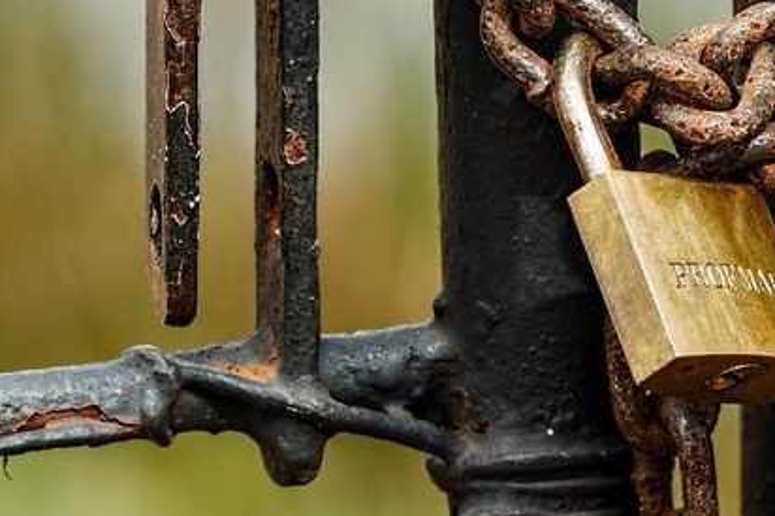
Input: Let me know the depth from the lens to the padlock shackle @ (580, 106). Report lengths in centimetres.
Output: 58.0 centimetres
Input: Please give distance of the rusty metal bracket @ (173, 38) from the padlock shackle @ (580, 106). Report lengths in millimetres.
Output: 74 millimetres
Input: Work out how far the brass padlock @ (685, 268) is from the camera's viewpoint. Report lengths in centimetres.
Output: 57.6 centimetres
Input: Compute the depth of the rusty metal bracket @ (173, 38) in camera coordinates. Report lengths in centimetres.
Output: 58.1 centimetres
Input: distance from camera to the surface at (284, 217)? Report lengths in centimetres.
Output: 59.5 centimetres
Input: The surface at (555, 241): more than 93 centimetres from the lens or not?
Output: No
